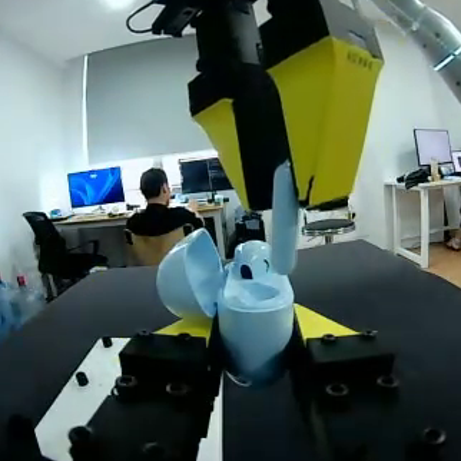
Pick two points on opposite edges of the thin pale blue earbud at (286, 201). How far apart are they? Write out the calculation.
True size ~ 3.1 cm
Endpoints: (281, 274), (289, 162)
Apparent size = sqrt((289 - 281)**2 + (274 - 162)**2) = 112 px
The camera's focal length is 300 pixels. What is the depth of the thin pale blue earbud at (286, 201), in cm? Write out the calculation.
Depth = focal length * true size / apparent size = 300 * 3.1 / 112 = 8.3 cm
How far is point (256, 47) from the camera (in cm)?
9.9
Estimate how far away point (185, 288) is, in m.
0.09
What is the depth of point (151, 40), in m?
2.73
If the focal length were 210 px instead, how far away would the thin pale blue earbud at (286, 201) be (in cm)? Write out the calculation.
Depth = focal length * true size / apparent size = 210 * 3.1 / 112 = 5.8 cm
